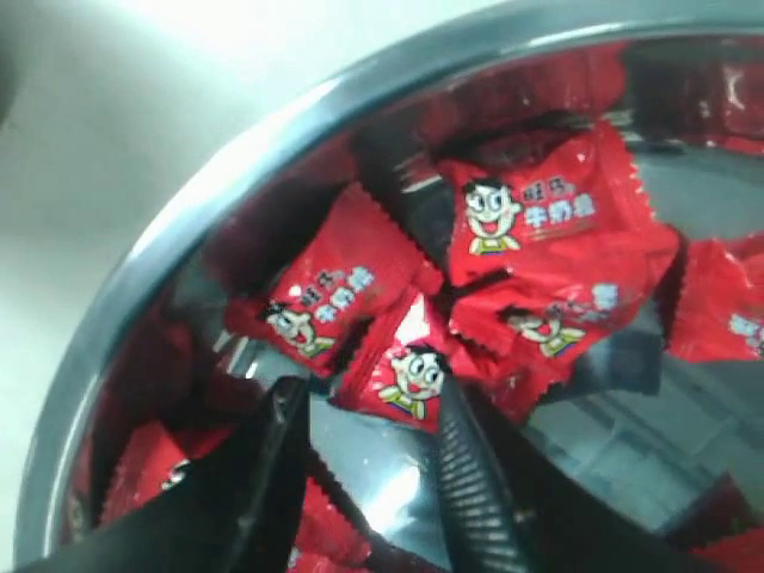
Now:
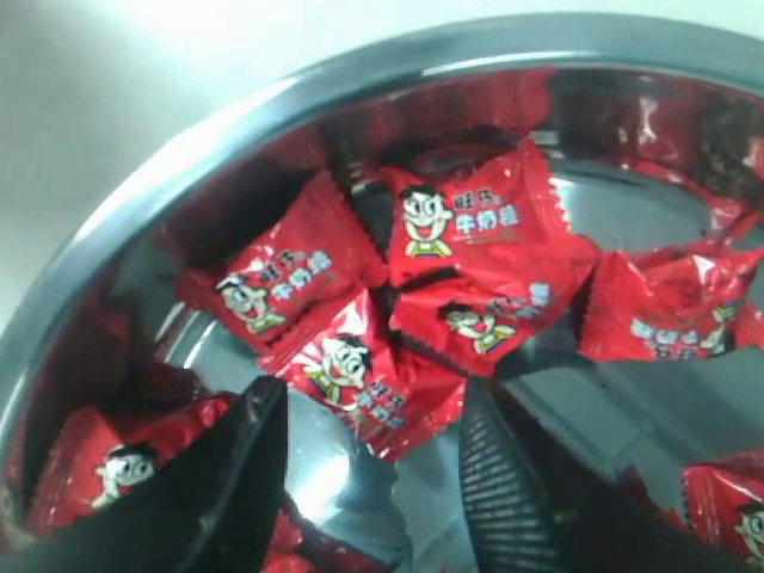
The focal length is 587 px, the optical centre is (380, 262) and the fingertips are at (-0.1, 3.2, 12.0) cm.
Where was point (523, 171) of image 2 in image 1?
[599, 155]
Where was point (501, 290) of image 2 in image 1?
[561, 294]
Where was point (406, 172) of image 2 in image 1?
[468, 164]
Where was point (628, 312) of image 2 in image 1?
[725, 306]
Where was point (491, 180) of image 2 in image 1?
[563, 167]
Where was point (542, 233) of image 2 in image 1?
[622, 222]
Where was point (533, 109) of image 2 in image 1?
[606, 87]
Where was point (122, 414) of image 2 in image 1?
[186, 431]
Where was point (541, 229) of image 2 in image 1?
[621, 218]
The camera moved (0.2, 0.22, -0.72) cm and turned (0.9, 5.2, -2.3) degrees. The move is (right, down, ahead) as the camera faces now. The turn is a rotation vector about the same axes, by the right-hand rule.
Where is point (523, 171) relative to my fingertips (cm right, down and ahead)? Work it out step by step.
Match in image 1: (599, 155)
Lens distortion: small
With the camera's turn undone = (599, 155) rotated by (-0.9, -5.2, 2.3) degrees = (543, 175)
Parallax in x = 543 - 523 = 20 px
Pixels from centre = 543 - 380 = 163 px
Depth = (focal length × move right - pixels from centre × move ahead) / parallax = (587 × 0.2 - 163 × (-0.72)) / 20 = (117.4 - (-117.36)) / 20 = 234.76 / 20 = 11.7 cm
Right of the camera = (x - centre x) × depth / focal length = (523 - 380) × 11.7 / 587 = 2.9 cm
Down from the camera = (y - centre y) × depth / focal length = (171 - 262) × 11.7 / 587 = -1.8 cm
From the fingertips = (right, down, depth) - fingertips = (2.9, -1.8, 11.7) - (-0.1, 3.2, 12.0) = (3.0, -5.0, -0.3) cm
If I closed now, would that point be between the fingertips? no
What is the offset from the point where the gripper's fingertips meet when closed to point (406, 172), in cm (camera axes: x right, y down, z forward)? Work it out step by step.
Match in image 1: (468, 164)
Lens distortion: small
With the camera's turn undone = (468, 164) rotated by (-0.9, -5.2, 2.3) degrees = (418, 177)
Parallax in x = 418 - 406 = 12 px
Pixels from centre = 418 - 380 = 38 px
Depth = (focal length × move right - pixels from centre × move ahead) / parallax = (587 × 0.2 - 38 × (-0.72)) / 12 = (117.4 - (-27.36)) / 12 = 144.76 / 12 = 12.1 cm
Right of the camera = (x - centre x) × depth / focal length = (406 - 380) × 12.1 / 587 = 0.5 cm
Down from the camera = (y - centre y) × depth / focal length = (172 - 262) × 12.1 / 587 = -1.9 cm
From the fingertips = (right, down, depth) - fingertips = (0.5, -1.9, 12.1) - (-0.1, 3.2, 12.0) = (0.6, -5.1, 0.1) cm
If I closed now, would that point be between the fingertips? no
